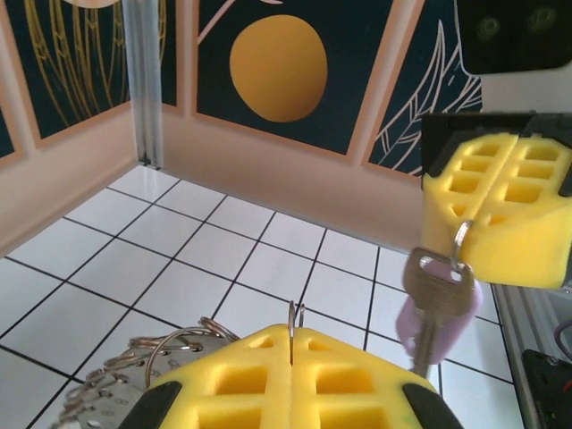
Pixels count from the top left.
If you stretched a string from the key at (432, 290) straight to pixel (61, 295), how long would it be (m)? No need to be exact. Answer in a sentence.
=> Measured point to point, the key at (432, 290) and pixel (61, 295) are 0.48 metres apart.
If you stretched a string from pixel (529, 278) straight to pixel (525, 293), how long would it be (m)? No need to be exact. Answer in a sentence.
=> Measured point to point, pixel (529, 278) and pixel (525, 293) are 0.60 metres apart.
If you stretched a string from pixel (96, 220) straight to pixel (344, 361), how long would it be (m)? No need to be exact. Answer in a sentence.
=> Measured point to point, pixel (96, 220) and pixel (344, 361) are 0.59 metres apart.
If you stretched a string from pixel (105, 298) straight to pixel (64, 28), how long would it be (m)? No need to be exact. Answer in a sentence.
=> Measured point to point, pixel (105, 298) and pixel (64, 28) are 0.38 metres apart.
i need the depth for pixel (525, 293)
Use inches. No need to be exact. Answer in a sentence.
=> Seen from the camera, pixel (525, 293) lies at a depth of 24 inches.
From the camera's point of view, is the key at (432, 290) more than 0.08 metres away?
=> Yes
